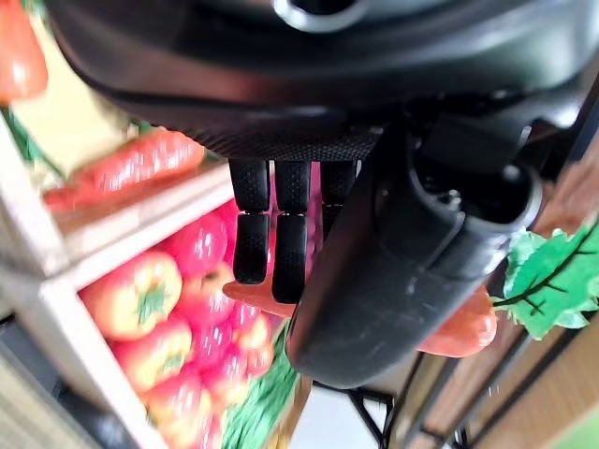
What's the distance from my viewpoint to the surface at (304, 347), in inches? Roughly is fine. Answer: approx. 3 inches
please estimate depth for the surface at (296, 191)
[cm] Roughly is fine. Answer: approx. 13 centimeters
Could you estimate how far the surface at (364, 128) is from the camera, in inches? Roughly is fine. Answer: approx. 2 inches
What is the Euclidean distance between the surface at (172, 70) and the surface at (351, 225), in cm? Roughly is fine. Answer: approx. 4 centimeters
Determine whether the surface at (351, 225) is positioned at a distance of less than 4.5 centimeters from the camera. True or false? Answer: false
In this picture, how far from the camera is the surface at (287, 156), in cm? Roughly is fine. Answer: approx. 9 centimeters
